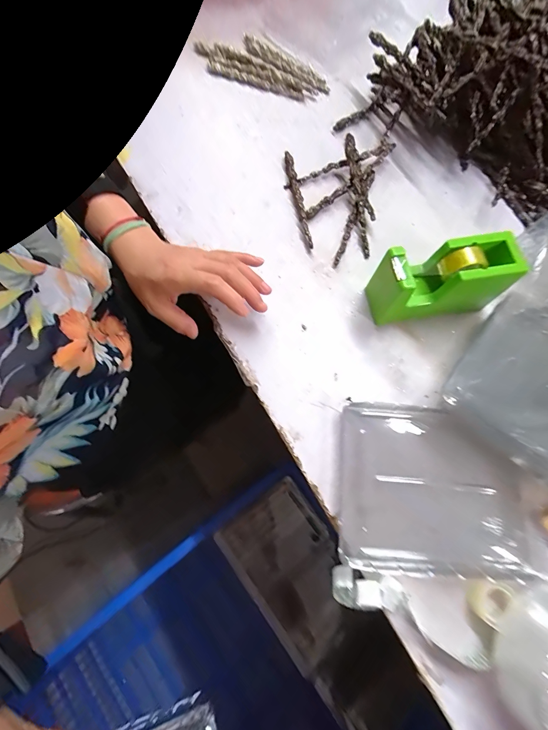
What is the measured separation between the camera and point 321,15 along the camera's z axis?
0.501 metres

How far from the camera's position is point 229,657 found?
823 mm

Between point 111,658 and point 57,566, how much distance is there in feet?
0.893

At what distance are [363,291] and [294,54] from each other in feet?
1.326

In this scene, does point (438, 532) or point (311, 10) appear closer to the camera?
point (438, 532)

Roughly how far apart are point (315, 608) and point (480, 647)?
40.4cm

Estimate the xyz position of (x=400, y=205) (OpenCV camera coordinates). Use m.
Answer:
(0.163, -0.206, 0.422)

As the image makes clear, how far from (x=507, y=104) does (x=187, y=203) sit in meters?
0.395

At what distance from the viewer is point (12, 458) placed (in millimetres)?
242

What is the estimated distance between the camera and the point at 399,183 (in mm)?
438

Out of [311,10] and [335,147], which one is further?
[311,10]

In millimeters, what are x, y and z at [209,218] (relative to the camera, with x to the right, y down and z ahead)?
(-83, -187, 417)

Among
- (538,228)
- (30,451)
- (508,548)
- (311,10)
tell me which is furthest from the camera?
(311,10)

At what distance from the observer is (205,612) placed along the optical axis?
0.850m

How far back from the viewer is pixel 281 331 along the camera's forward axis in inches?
14.56

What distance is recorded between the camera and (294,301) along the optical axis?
38.1 centimetres

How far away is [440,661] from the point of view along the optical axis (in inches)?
10.92

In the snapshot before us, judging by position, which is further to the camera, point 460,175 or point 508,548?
point 460,175

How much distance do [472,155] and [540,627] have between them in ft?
1.713

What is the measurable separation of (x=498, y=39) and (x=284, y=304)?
1.237 ft

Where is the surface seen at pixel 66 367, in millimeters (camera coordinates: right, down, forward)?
(-154, 2, 243)

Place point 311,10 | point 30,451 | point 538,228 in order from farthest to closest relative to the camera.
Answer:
point 311,10
point 538,228
point 30,451

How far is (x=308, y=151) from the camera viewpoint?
0.440 metres
